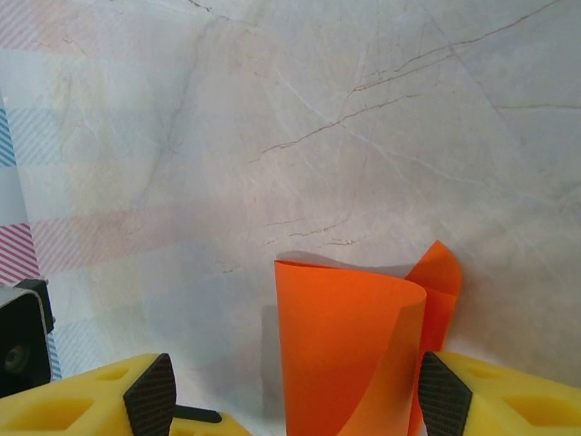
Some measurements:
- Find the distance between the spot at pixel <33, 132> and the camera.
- 16.9 in, roughly.
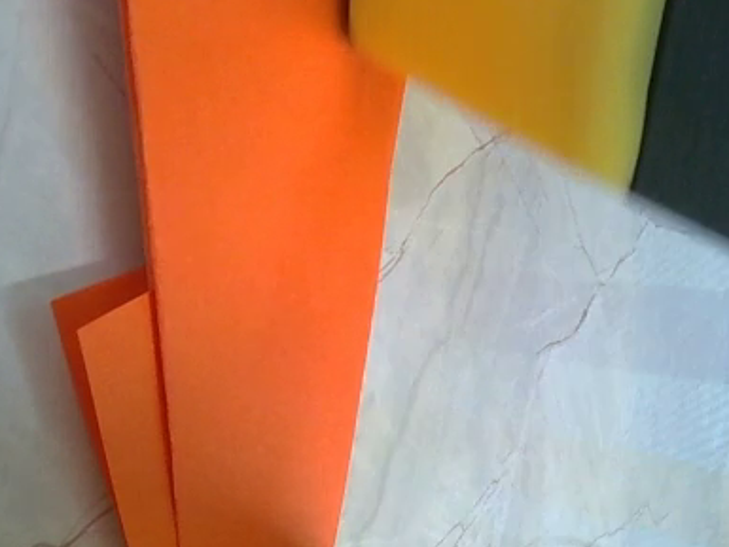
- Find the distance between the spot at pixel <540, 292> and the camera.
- 5.7 in, roughly.
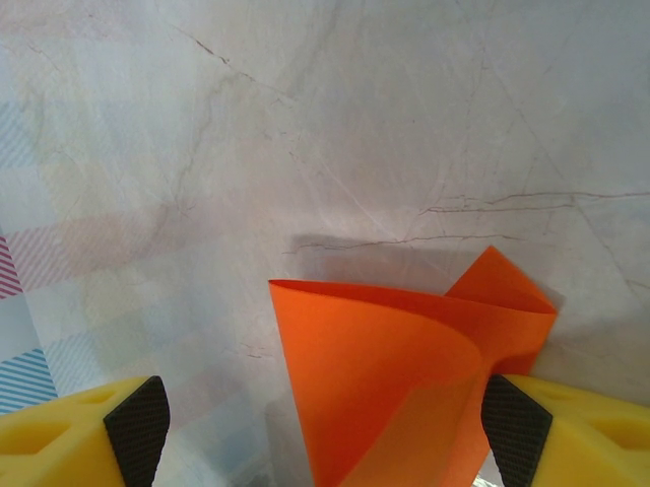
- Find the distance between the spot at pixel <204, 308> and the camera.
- 7.1 in, roughly.
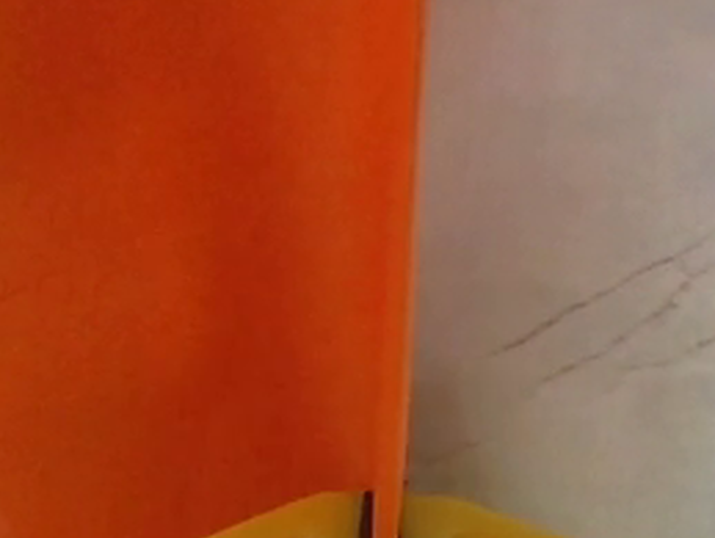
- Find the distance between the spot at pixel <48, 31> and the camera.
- 4.1 in, roughly.
